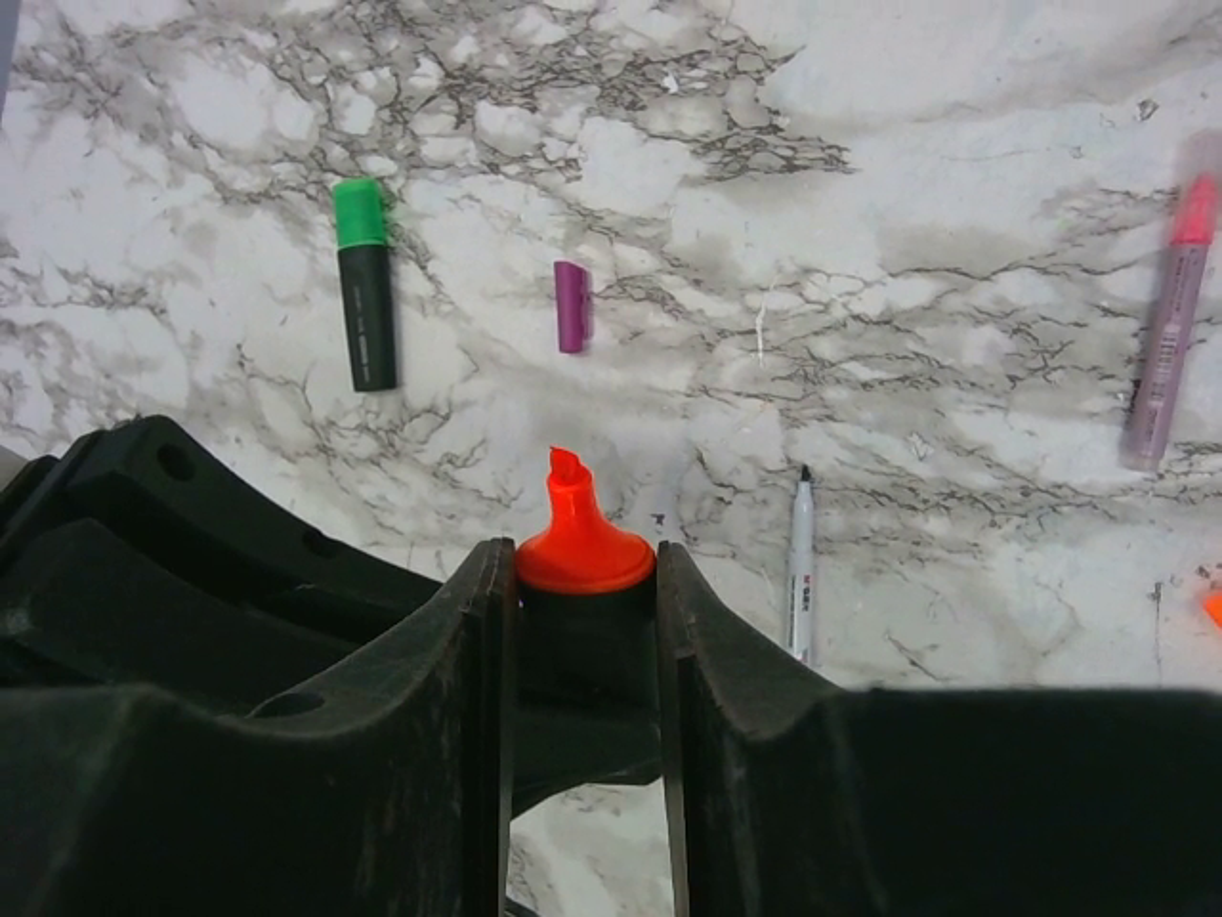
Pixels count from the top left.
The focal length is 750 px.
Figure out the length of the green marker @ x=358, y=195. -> 10.7 centimetres
